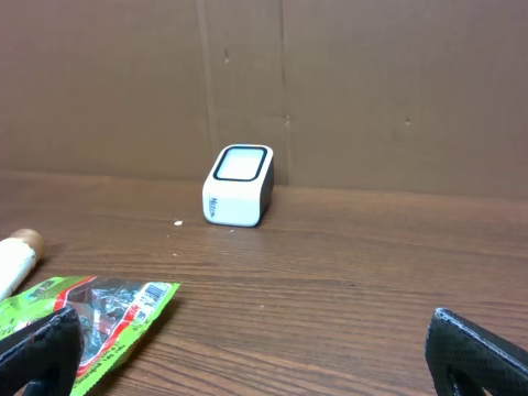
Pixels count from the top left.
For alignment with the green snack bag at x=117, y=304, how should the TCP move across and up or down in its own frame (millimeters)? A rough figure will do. 135 millimetres to the left, then 172 millimetres down
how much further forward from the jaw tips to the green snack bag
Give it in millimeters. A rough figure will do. about 203 millimetres
